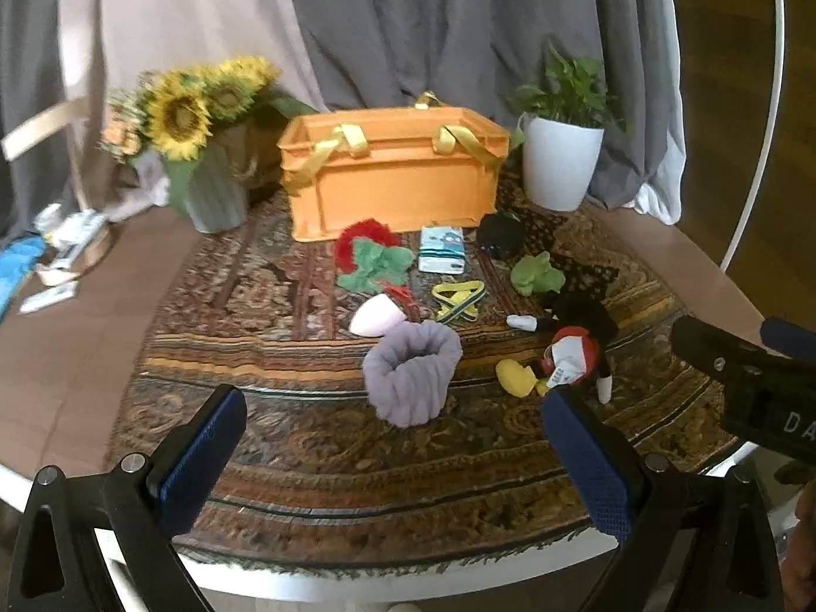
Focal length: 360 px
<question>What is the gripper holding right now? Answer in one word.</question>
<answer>Nothing</answer>
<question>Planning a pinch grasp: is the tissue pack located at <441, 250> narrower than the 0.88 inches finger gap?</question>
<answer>no</answer>
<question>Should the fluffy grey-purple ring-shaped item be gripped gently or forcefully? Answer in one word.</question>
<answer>Gently</answer>
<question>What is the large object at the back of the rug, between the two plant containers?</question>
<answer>It is an orange plastic crate with gold ribbons tied to it.</answer>
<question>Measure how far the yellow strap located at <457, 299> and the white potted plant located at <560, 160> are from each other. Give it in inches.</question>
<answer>12.6 inches</answer>
